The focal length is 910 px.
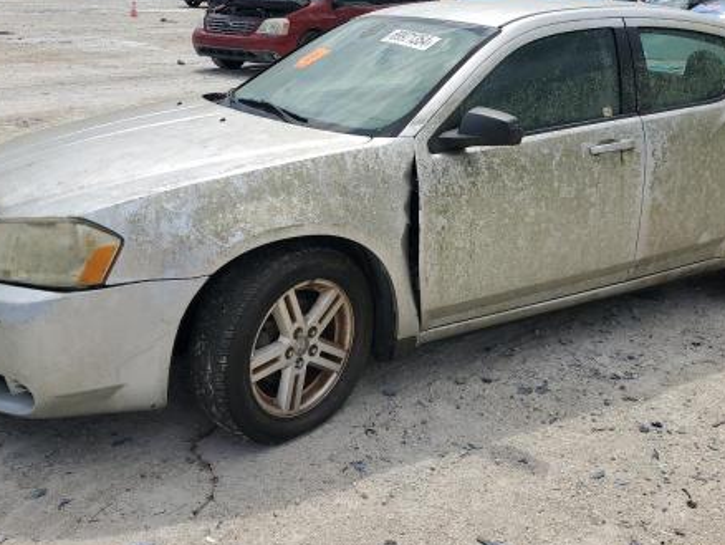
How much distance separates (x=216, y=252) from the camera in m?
3.17

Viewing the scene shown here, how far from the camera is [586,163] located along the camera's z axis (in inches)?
157

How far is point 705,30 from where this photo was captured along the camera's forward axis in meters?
4.54

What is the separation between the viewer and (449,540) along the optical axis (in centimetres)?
301

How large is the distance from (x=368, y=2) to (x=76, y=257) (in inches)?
459

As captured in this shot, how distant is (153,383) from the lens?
322 cm

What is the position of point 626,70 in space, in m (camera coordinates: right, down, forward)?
(1.23, -0.94, 4.18)

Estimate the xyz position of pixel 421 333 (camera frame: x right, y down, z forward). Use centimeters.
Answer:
(24, 25, 376)

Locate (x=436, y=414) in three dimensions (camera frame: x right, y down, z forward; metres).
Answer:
(0.31, 0.59, 3.80)

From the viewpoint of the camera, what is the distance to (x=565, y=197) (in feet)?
12.9

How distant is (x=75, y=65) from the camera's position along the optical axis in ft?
50.3

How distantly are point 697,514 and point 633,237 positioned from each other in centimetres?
146

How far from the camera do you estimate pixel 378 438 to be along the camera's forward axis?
3613 millimetres

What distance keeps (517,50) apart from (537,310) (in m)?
1.16

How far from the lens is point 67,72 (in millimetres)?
14412

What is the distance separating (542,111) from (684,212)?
980mm

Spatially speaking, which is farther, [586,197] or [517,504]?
[586,197]

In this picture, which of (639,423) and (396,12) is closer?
(639,423)

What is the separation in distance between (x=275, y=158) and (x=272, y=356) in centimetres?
73

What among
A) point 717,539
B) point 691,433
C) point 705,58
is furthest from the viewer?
point 705,58

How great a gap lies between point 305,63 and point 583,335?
6.35 ft

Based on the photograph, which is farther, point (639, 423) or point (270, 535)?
point (639, 423)

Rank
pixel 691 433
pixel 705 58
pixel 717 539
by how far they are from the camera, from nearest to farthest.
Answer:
pixel 717 539, pixel 691 433, pixel 705 58
